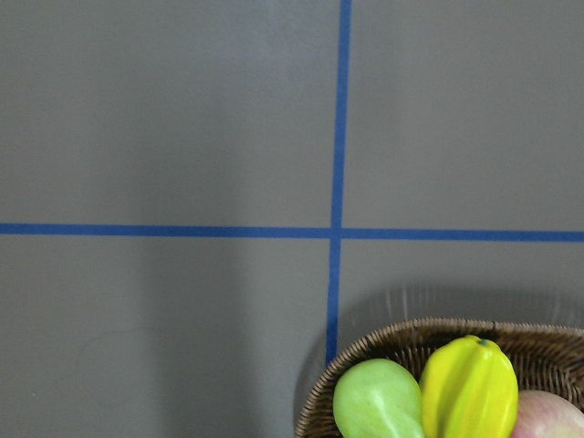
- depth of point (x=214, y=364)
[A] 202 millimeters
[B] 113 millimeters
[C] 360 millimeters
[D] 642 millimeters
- [C]
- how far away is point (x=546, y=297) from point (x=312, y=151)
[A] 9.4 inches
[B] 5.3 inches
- [A]
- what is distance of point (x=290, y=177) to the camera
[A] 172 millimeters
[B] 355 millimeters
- [B]
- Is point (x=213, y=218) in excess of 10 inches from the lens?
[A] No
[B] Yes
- [B]
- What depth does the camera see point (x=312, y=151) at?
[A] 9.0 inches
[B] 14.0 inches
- [B]
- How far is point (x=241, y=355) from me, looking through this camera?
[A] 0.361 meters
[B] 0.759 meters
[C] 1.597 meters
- [A]
